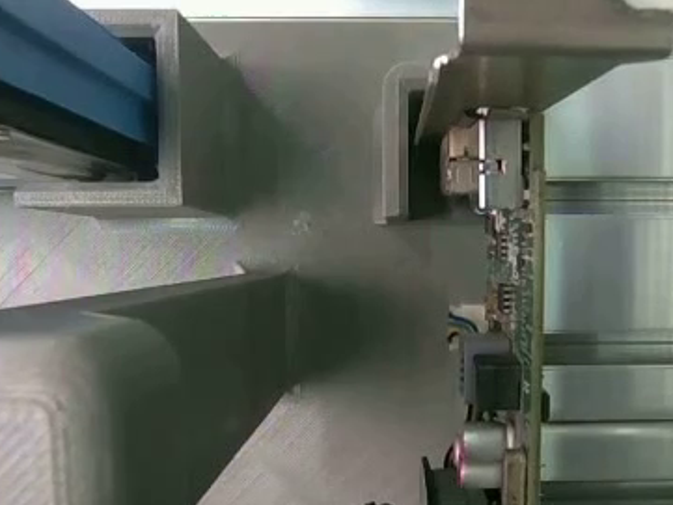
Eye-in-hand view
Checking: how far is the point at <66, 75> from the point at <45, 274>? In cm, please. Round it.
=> around 9 centimetres
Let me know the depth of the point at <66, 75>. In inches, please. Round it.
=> around 5 inches
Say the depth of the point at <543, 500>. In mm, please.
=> around 188 millimetres
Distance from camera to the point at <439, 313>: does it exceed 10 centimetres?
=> yep
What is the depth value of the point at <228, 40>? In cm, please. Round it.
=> around 19 centimetres
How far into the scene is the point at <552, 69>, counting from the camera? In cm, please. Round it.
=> around 7 centimetres
